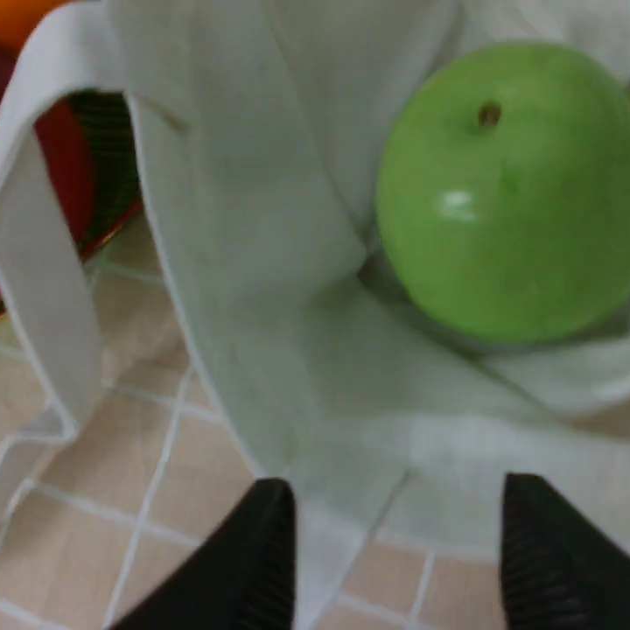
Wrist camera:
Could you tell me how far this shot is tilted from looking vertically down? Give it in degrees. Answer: 19 deg
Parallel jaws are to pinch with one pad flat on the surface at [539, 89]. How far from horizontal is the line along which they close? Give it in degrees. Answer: 75 deg
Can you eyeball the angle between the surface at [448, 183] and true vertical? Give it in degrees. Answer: 64 deg
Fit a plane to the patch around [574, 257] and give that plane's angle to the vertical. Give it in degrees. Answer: 53 deg
